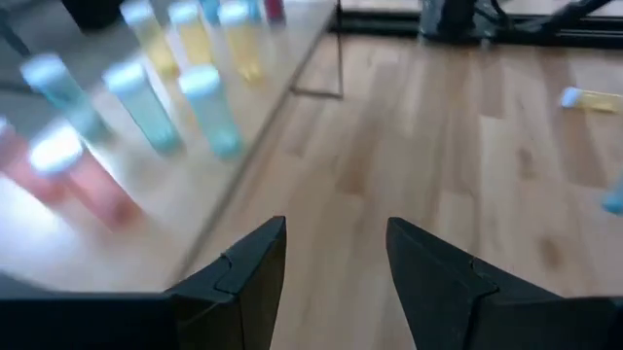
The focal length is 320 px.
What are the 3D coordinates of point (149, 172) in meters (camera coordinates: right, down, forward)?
(-0.121, -0.004, 0.232)

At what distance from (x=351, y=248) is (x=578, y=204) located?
0.252 metres

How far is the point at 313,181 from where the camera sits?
399 millimetres

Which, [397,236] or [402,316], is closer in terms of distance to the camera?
[397,236]

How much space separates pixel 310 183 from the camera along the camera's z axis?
398mm

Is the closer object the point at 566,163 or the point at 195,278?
the point at 195,278

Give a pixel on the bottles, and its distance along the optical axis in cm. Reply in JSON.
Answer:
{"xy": [146, 97], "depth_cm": 21.8}

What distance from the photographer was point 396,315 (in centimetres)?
28.9

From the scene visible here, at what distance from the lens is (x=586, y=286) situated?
28.7 cm

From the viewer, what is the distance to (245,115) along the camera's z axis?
26.7 centimetres

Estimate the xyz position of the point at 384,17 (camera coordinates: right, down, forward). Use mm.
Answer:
(140, -318, 623)

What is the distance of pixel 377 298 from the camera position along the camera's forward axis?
300 millimetres

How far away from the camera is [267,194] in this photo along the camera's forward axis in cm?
39.4

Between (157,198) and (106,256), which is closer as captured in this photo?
(106,256)

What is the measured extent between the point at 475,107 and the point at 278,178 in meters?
0.301

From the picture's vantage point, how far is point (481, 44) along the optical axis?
542mm

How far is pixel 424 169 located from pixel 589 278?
7.38 inches

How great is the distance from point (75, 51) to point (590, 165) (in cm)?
330.1
